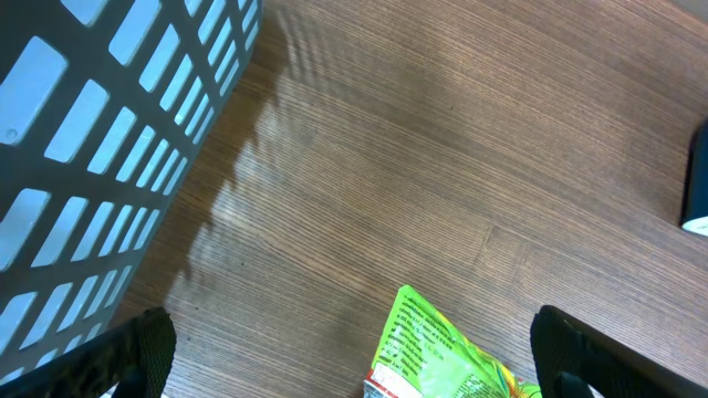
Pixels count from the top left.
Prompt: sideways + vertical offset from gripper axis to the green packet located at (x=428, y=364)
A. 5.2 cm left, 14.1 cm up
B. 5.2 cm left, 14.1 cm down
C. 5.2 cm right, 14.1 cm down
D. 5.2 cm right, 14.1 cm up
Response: C.

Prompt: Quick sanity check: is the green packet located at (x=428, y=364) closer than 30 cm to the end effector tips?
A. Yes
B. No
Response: A.

